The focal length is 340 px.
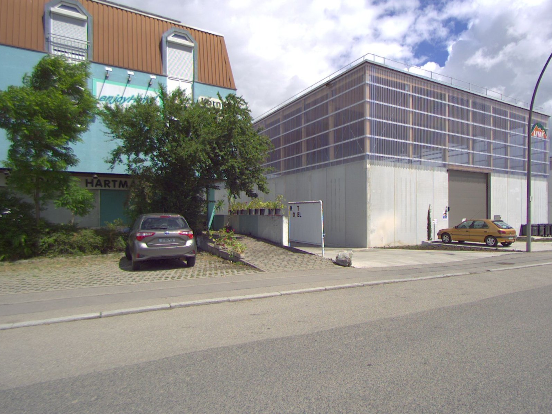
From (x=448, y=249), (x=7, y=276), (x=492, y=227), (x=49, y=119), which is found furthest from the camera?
(x=492, y=227)

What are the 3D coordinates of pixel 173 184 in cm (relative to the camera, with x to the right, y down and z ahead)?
(-428, -92, 1454)

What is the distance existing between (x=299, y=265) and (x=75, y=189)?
28.6ft

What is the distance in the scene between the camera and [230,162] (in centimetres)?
1299

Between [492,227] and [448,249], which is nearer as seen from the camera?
[448,249]

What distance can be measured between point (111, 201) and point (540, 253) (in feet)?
65.9

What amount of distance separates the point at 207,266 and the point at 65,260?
16.8 ft

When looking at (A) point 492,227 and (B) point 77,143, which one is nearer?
(B) point 77,143

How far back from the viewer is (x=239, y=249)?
11242 millimetres

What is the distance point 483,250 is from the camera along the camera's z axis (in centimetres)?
1423

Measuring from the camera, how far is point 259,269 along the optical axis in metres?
8.95

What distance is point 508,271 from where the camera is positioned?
30.4 ft

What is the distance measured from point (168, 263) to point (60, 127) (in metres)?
5.93

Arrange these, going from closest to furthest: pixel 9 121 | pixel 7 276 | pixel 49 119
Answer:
pixel 7 276 → pixel 9 121 → pixel 49 119

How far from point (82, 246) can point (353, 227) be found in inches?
682

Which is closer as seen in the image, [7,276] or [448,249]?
[7,276]

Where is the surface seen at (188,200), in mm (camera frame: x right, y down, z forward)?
(-3470, -245, 13827)

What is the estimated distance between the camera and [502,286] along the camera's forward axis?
7052 mm

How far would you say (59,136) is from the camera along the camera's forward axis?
11288mm

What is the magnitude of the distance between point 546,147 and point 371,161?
26124 mm

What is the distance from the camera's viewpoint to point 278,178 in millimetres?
34674

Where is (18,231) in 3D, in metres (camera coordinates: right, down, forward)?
(-8.76, 0.81, 12.14)

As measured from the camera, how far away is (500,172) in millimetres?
31610
